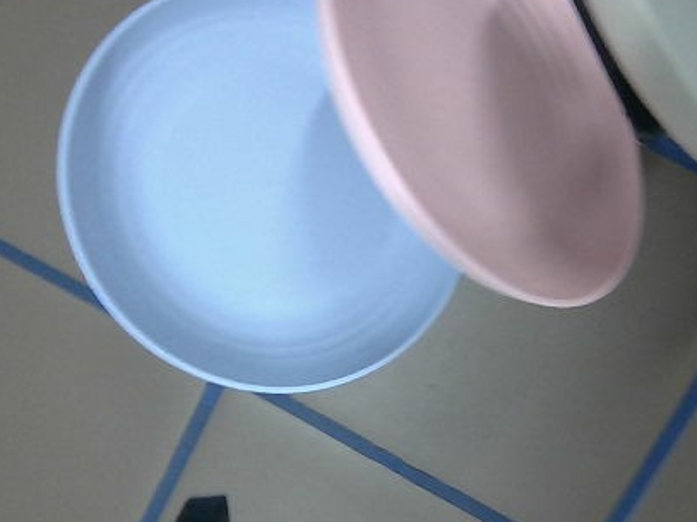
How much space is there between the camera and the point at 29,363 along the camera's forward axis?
19.96 inches

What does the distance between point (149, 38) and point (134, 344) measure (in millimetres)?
187

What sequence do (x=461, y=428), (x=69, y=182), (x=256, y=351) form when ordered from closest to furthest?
(x=69, y=182) → (x=256, y=351) → (x=461, y=428)

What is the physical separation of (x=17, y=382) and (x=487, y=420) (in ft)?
0.949

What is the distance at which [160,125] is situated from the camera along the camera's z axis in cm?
43.1

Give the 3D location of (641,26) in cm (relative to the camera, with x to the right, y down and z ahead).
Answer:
(10.1, -8.1, 26.5)

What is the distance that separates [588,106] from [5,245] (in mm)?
349

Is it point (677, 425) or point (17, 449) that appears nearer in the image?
point (677, 425)

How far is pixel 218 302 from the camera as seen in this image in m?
0.445

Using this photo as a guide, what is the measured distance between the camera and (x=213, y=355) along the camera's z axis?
0.423 meters

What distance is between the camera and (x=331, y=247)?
0.445 metres

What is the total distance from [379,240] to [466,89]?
0.122 metres

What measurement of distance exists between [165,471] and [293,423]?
0.089 m

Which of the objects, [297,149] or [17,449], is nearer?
[297,149]

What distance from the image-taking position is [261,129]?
1.439ft

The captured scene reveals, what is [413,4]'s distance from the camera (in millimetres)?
328

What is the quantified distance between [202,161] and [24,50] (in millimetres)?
129

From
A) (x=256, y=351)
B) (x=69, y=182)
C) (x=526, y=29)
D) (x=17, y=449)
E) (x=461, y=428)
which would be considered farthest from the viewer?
(x=17, y=449)

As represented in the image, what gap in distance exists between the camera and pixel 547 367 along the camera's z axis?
1.477 feet

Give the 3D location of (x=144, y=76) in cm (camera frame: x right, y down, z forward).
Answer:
(-10.5, -9.6, 41.4)

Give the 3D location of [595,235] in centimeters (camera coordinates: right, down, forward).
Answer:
(11.0, -1.1, 34.8)

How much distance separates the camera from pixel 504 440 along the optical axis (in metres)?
0.463

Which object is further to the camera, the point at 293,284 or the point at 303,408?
the point at 303,408
